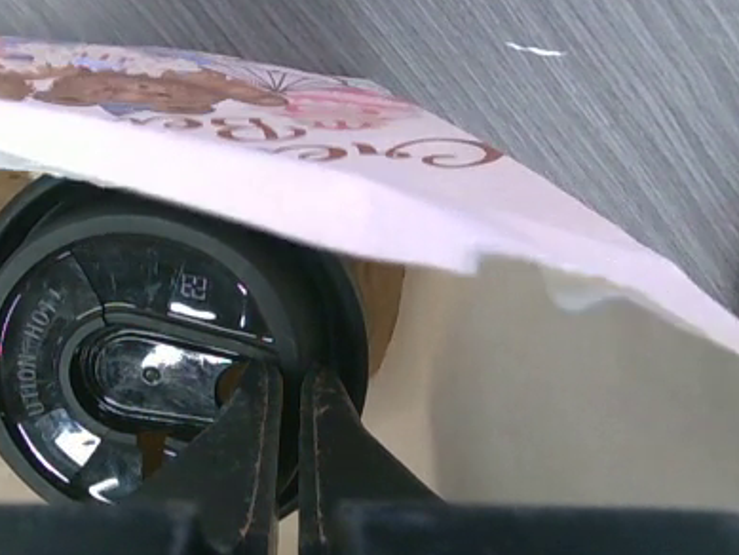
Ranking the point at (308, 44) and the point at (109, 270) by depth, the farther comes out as the point at (308, 44).
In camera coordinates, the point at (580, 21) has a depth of 31.5 centimeters.
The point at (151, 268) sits 14.2 centimeters from the camera.
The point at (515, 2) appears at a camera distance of 31.0 centimeters.
